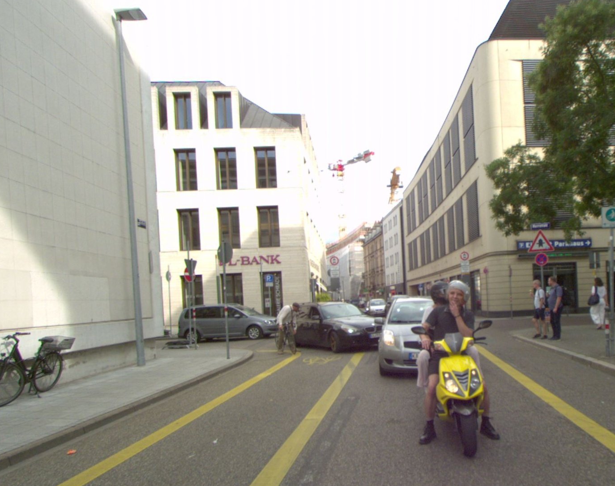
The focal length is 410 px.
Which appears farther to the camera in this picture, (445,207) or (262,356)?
(445,207)

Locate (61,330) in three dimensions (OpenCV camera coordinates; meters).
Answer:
(-4.55, 1.76, 8.94)

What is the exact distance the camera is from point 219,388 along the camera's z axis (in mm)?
8619

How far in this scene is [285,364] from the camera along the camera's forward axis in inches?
434

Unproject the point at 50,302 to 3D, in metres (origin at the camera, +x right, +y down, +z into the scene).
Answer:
(-4.59, 1.19, 8.79)

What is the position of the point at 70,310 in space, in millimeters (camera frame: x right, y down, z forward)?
(-4504, 1413, 9232)

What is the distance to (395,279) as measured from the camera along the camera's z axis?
70.2 m

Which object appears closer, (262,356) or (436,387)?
(436,387)

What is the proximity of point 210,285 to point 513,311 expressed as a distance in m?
19.0

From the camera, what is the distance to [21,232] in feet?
27.5

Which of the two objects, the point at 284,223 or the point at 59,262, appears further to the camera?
the point at 284,223

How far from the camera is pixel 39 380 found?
794cm

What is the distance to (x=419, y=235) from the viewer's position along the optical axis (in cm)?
5341

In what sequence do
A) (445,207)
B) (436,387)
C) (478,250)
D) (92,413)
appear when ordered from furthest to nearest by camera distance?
(445,207)
(478,250)
(92,413)
(436,387)

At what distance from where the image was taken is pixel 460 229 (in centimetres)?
3325

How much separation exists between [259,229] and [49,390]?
63.7 ft

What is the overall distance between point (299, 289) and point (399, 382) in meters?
18.8

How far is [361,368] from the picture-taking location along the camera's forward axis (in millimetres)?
9074

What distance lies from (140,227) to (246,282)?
14689 millimetres

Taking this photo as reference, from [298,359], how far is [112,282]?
4.85m

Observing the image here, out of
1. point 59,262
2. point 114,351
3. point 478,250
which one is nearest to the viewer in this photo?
point 59,262

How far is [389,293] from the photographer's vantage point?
76308mm

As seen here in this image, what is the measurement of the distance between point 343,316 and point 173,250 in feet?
55.1
